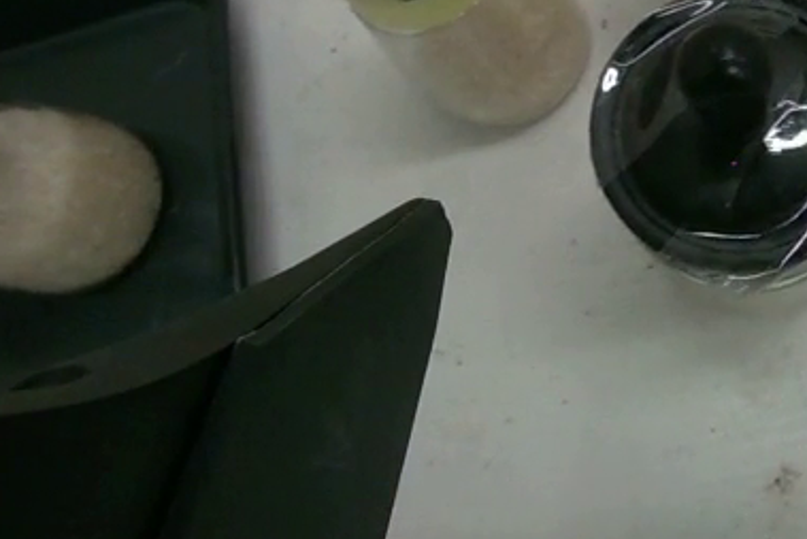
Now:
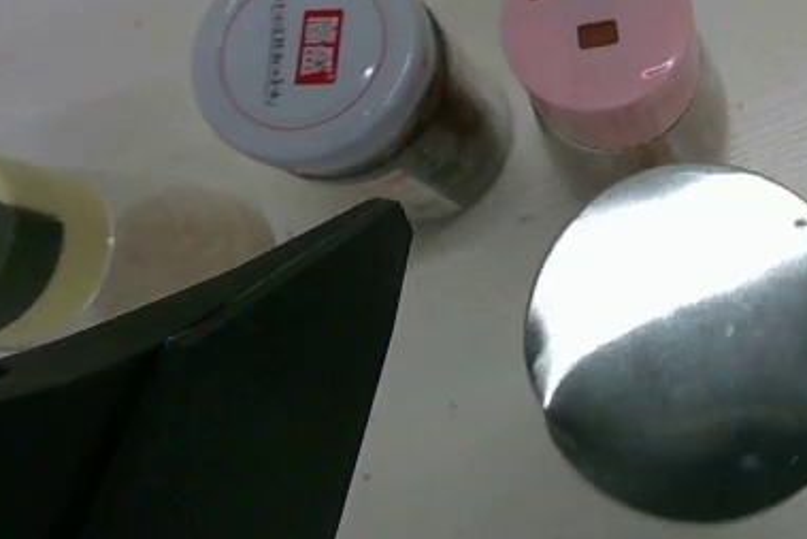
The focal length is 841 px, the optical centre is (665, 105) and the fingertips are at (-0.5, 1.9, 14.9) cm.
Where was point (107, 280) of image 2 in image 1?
[475, 6]
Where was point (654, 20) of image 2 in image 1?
out of view
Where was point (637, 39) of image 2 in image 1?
out of view
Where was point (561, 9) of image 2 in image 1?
out of view
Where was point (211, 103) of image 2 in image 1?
out of view
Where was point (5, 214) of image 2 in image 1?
out of view
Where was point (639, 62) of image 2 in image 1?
out of view
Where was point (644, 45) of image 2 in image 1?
out of view
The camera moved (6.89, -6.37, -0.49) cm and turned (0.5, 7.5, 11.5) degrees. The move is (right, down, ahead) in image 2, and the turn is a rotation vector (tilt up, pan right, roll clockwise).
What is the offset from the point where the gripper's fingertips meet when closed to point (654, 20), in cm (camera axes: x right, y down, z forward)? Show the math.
Same point in image 1: out of view, so can't triangulate
Depth: about 19.8 cm
Right of the camera = (x - centre x) * depth / focal length = (654 - 665) * 19.8 / 841 = -0.3 cm
Down from the camera = (y - centre y) * depth / focal length = (20 - 105) * 19.8 / 841 = -2.0 cm
Offset = (right, down, depth) - fingertips = (-0.3, -2.0, 19.8) - (-0.5, 1.9, 14.9) = (0.2, -3.9, 4.9) cm
Would the fingertips close on that exact spot? no
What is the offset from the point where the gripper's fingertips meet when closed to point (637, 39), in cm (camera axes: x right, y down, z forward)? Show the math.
Same point in image 1: out of view, so can't triangulate
Depth: about 19.7 cm
Right of the camera = (x - centre x) * depth / focal length = (637 - 665) * 19.7 / 841 = -0.7 cm
Down from the camera = (y - centre y) * depth / focal length = (39 - 105) * 19.7 / 841 = -1.5 cm
Offset = (right, down, depth) - fingertips = (-0.7, -1.5, 19.7) - (-0.5, 1.9, 14.9) = (-0.2, -3.4, 4.8) cm
Would the fingertips close on that exact spot? no
